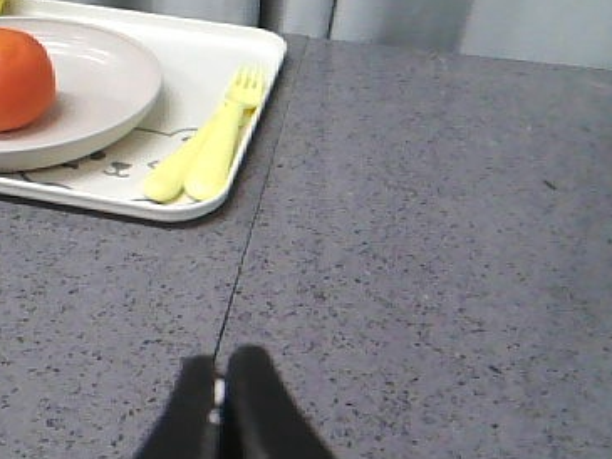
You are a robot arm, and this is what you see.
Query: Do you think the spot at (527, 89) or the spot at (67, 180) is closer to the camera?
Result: Of the spot at (527, 89) and the spot at (67, 180), the lower depth value goes to the spot at (67, 180).
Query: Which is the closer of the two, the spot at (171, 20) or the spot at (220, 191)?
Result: For the spot at (171, 20) versus the spot at (220, 191), closer to the camera is the spot at (220, 191).
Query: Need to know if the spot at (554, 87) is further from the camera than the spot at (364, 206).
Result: yes
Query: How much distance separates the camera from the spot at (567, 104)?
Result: In camera coordinates, the spot at (567, 104) has a depth of 24.4 inches.
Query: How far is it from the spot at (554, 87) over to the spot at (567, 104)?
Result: The estimated distance from the spot at (567, 104) to the spot at (554, 87) is 1.1 inches.
